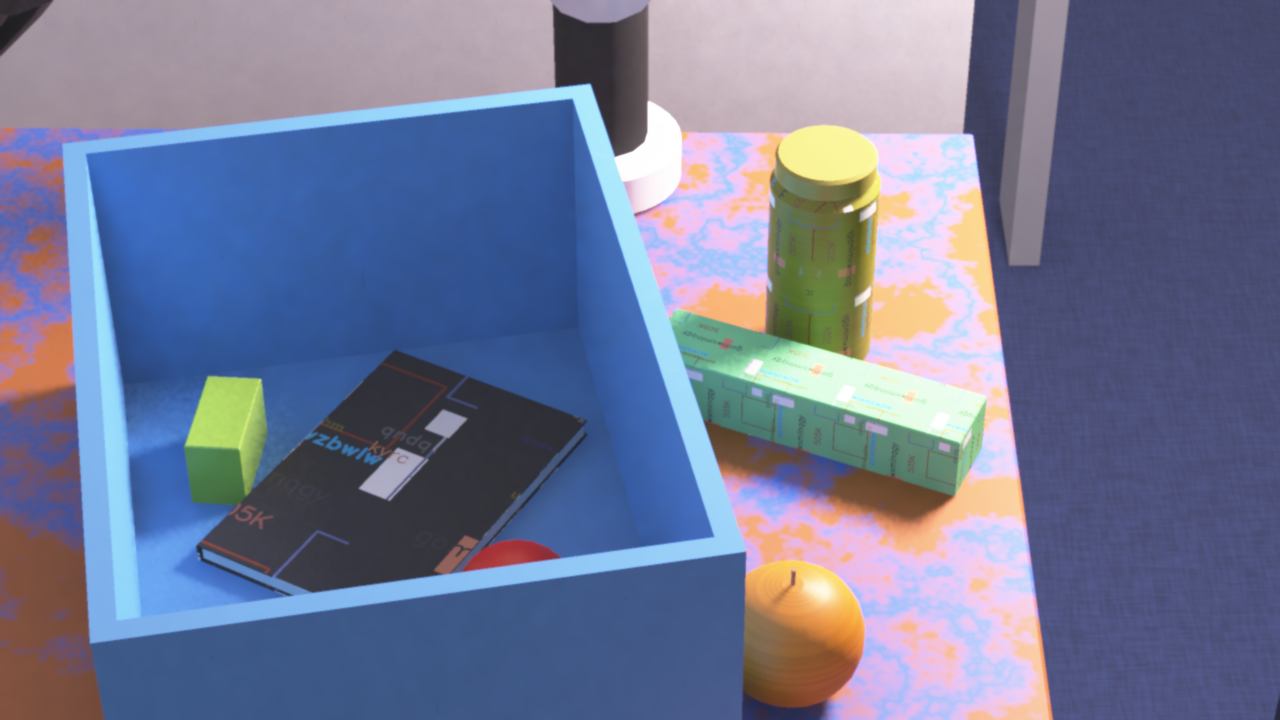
Operator: How far back from the lens is the spot at pixel (579,294)?
Options: 7.8 feet | 2.5 feet | 3.6 feet | 5.3 feet
Robot: 5.3 feet
Operator: 7.1 feet — is the box at (226,440) closer than that to the camera?
Options: Yes | No
Robot: Yes
Operator: I need to know: is the spot at pixel (697,122) nearer the camera than the jar at (823,240) is?
Options: Yes | No
Robot: No
Operator: Range to the book at (394,483)?
Options: 7.0 feet | 5.0 feet
Robot: 5.0 feet
Operator: Can you measure the jar at (823,240) to the box at (226,440)?
Options: 0.5 feet | 0.3 feet | 1.2 feet
Robot: 1.2 feet
